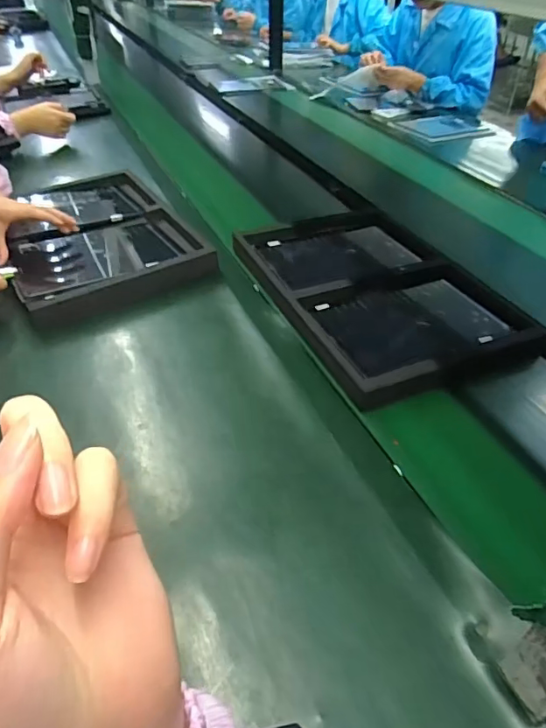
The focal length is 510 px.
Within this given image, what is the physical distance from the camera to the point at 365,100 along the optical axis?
166.5cm

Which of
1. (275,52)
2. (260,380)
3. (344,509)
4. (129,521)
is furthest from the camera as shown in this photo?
(275,52)

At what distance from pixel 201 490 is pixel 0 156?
1095 millimetres

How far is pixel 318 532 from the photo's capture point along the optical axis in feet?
1.607

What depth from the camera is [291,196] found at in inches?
66.57

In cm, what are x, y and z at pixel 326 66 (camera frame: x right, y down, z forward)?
(21.0, -116.4, 197.6)

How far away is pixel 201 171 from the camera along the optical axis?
117.3cm

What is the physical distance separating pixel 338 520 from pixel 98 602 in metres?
0.353

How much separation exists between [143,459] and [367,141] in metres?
1.443

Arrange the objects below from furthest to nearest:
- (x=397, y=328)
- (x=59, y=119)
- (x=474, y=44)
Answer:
(x=474, y=44) → (x=59, y=119) → (x=397, y=328)

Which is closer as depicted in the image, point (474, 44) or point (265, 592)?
point (265, 592)

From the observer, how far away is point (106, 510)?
6.30 inches

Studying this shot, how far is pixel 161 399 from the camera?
62.3 centimetres

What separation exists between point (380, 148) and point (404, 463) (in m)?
1.338

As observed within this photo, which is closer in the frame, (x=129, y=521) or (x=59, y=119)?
(x=129, y=521)

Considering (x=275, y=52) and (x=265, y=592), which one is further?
(x=275, y=52)

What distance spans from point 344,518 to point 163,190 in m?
0.818

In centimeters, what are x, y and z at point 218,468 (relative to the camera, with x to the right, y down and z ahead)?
(-5.8, 11.1, 54.8)

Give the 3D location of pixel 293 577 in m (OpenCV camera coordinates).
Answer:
(0.019, 0.191, 0.465)

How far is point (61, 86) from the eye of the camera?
5.129ft

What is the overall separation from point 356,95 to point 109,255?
4.013ft

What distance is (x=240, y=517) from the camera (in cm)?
50.9

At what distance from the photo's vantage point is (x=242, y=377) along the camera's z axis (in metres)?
0.645
